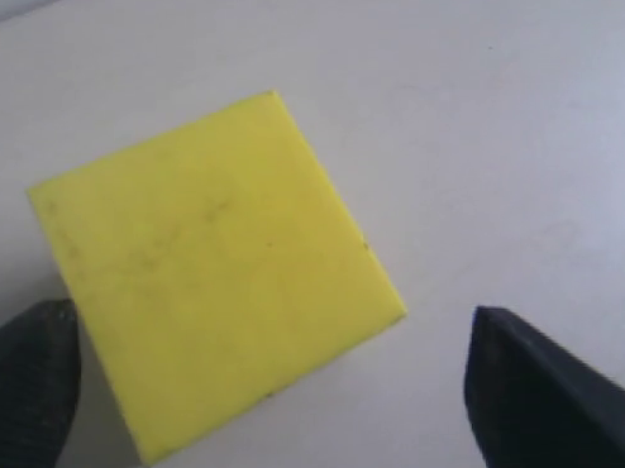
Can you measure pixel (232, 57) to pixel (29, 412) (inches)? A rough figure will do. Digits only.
6
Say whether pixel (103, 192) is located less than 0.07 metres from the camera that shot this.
No
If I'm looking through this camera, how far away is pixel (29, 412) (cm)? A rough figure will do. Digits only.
10
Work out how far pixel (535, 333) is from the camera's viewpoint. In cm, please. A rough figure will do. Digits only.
11
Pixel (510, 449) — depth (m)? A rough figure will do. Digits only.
0.11
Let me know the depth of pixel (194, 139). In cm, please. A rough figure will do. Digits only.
14
